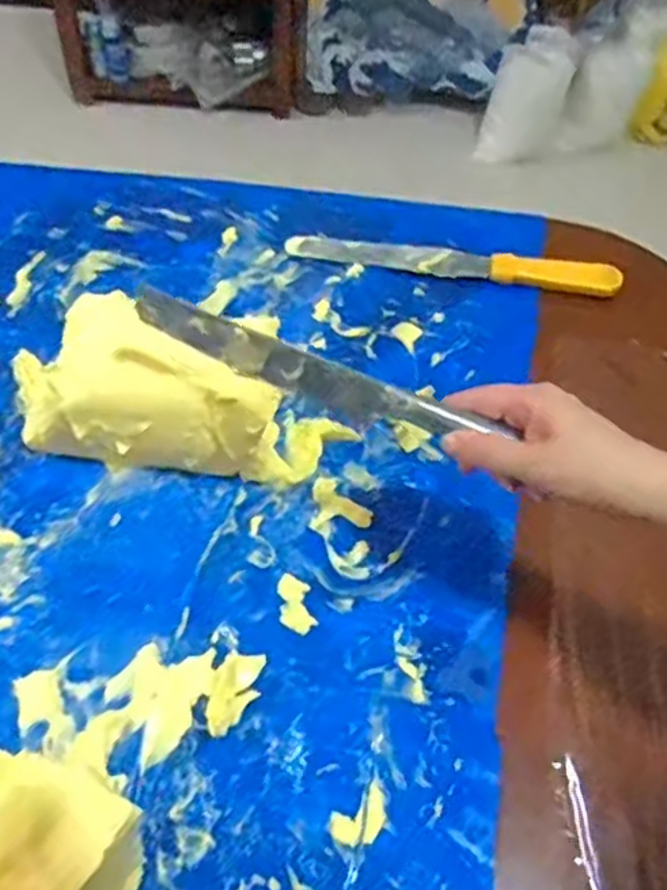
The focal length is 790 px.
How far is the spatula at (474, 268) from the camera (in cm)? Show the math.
Edge pixels: (285, 246), (624, 283)
True span ~ 33.6 cm
Span in the image = sqrt((624 - 285)**2 + (283 - 246)**2) = 341 px
Distance from the camera = focal length * true span / span in the image = 790 * 33.6 / 341 = 77.8 cm
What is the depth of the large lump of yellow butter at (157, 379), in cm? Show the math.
Edge pixels: (14, 358), (275, 413)
True span ~ 19.9 cm
Span in the image = sqrt((275 - 14)**2 + (413 - 358)**2) = 267 px
Distance from the camera = focal length * true span / span in the image = 790 * 19.9 / 267 = 58.9 cm
